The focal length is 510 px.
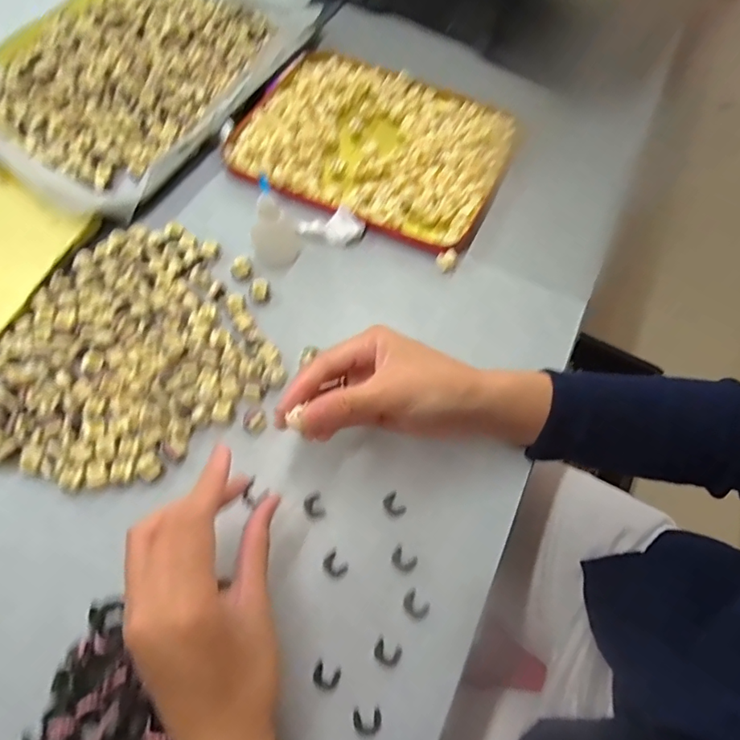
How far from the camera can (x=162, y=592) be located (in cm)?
21.9

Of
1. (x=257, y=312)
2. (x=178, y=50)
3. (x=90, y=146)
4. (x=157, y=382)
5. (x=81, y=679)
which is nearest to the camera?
(x=81, y=679)

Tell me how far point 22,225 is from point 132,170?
10.5 cm

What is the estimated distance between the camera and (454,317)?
1.409ft

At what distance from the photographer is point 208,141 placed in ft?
1.59

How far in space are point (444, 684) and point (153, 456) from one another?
0.23 metres

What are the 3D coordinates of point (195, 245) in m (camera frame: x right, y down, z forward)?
(-0.149, -0.106, 0.430)

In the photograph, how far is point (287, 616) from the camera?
1.021 ft

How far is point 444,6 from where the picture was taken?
0.56 m

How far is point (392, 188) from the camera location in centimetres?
47.6

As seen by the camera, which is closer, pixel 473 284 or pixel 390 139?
pixel 473 284

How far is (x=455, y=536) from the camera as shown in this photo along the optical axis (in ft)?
1.11

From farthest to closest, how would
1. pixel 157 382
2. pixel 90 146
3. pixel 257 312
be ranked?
pixel 90 146
pixel 257 312
pixel 157 382

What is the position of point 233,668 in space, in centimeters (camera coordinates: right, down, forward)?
(-6.1, 13.3, 22.5)

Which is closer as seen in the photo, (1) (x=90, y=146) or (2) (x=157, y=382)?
(2) (x=157, y=382)

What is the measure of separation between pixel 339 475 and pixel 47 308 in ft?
0.85

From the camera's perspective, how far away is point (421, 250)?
0.45 meters

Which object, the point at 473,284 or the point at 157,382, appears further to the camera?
the point at 473,284

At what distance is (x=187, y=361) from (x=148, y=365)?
28mm

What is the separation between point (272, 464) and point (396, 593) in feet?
0.39

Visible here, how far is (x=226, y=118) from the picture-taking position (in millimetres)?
493

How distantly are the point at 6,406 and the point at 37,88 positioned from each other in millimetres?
351

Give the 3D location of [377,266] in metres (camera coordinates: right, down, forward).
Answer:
(0.007, -0.092, 0.448)
